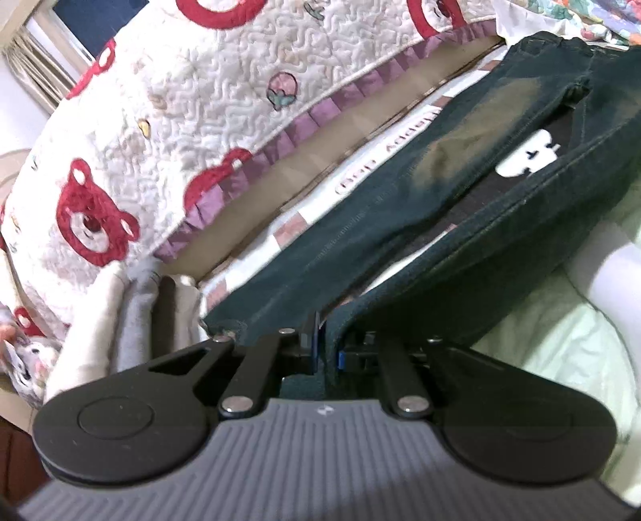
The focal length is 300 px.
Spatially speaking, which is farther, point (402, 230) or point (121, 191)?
point (121, 191)

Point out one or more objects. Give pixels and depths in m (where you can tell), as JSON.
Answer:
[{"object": "jeans", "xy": [401, 225], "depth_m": 0.355}, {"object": "pale green blanket", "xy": [561, 329]}]

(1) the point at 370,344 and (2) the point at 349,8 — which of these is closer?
(1) the point at 370,344

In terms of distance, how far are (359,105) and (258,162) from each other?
0.769 feet

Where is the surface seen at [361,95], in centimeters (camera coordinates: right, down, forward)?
(7.1, -31.8, 54.5)

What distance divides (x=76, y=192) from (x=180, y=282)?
324 mm

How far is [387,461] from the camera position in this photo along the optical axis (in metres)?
0.045

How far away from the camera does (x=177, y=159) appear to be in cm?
50.6

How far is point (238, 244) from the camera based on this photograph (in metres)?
0.641

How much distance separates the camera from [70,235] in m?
0.501

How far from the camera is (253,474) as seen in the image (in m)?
0.041

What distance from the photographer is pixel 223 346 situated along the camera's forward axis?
0.092 meters

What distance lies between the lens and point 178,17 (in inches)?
14.88

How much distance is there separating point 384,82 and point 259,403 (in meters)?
0.626

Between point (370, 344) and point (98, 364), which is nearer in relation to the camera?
point (370, 344)

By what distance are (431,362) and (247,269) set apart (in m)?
0.507

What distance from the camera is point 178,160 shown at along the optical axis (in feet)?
1.664

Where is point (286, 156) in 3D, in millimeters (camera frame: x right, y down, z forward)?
(-80, -194, 578)
